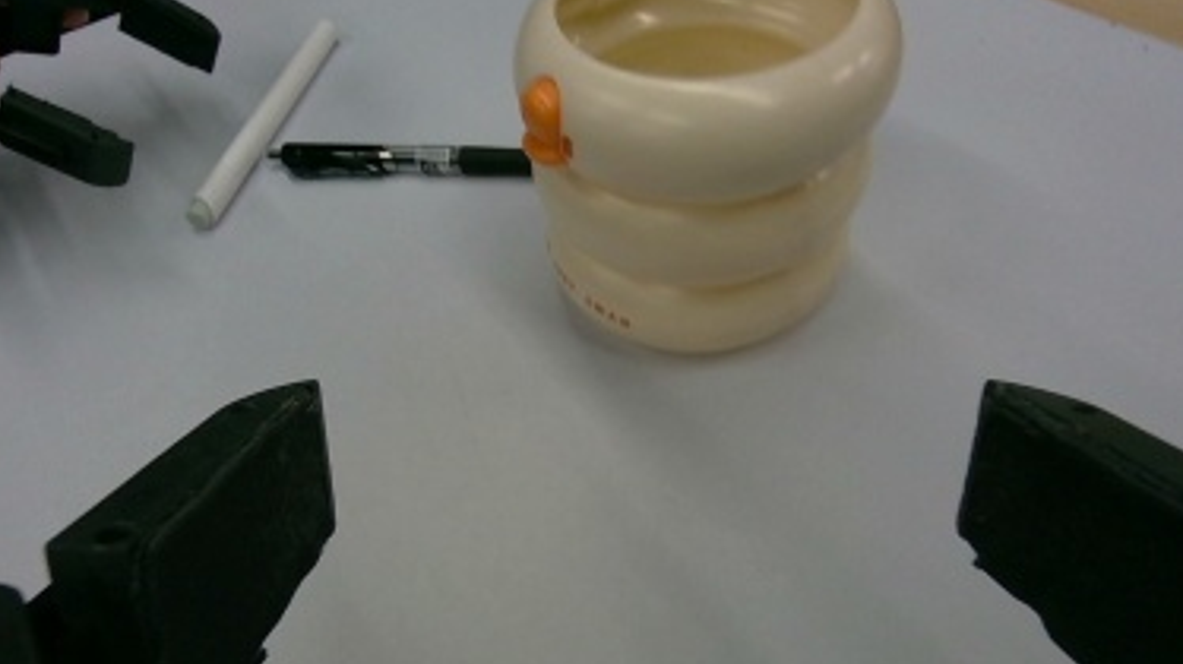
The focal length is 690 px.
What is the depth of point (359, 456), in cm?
22.3
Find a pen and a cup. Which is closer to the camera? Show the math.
Pen: pixel (400, 159), depth ≈ 29.6 cm
Cup: pixel (713, 156), depth ≈ 16.6 cm
Depths: 16.6 < 29.6
Closer to the camera: cup
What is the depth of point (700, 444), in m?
0.212
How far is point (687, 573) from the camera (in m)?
0.190
